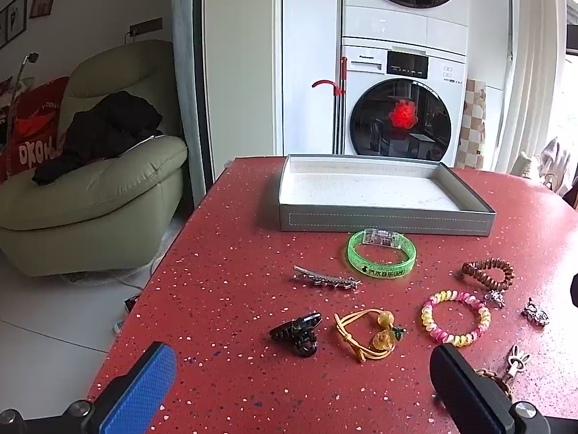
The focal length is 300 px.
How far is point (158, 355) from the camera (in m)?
0.094
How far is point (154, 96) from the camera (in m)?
1.189
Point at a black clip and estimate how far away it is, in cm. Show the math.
Position in the image: (296, 332)
Endpoints: (293, 319), (308, 357)
Apparent size = √((308 - 293)² + (357 - 319)²) = 41 px
True size ≈ 3.0 cm
Distance from the camera = focal length × true size / apparent size = 300 × 3.0 / 41 = 22.0 cm
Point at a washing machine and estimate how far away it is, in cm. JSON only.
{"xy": [389, 3], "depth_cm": 92.2}
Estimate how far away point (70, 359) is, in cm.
78.4
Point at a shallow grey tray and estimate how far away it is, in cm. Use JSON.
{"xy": [323, 191], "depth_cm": 45.4}
